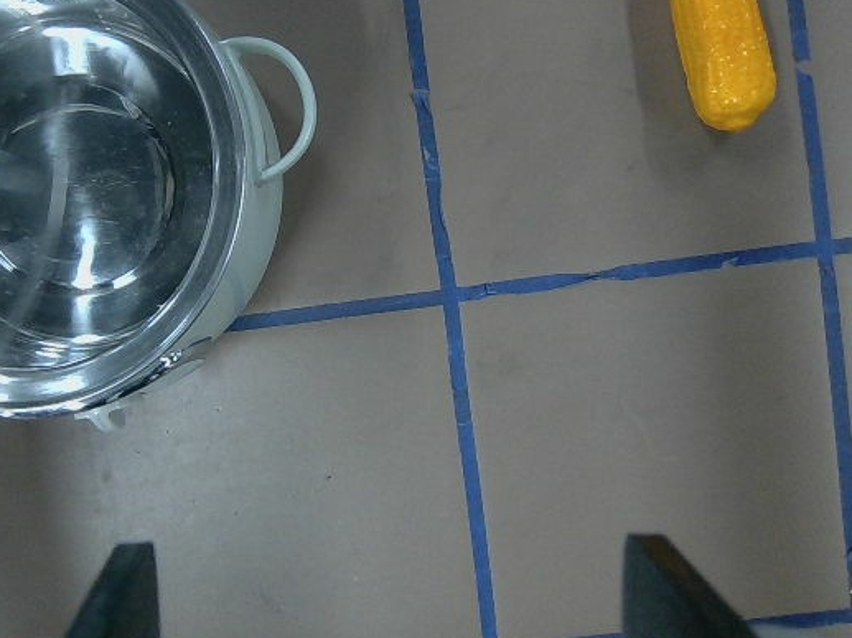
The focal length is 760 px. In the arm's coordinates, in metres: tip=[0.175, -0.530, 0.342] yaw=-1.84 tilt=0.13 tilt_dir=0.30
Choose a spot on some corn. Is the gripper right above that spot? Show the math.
Corn: at (722, 40)
Going straight down, the gripper lands at: (387, 378)
Offset right in the picture ~ 0.198 m
Offset up in the picture ~ 0.200 m
Picture right, in the arm's axes = (cos(yaw), sin(yaw)) = (cos(-1.84), sin(-1.84)) = (-0.266, -0.964)
Picture up, in the arm's axes = (-sin(yaw), cos(yaw)) = (0.964, -0.266)
Move = offset right * picture right + offset up * picture up = 0.198 * (-0.266, -0.964) + 0.200 * (0.964, -0.266) = (0.140, -0.244) m
Goal = tip + move = (0.175, -0.530) + (0.140, -0.244) = (0.315, -0.774) m
Length of the move = sqrt(0.140**2 + (-0.244)**2) = 0.281 m
Lined up (within 0.02 m)? 0.281 >= 0.02, so no
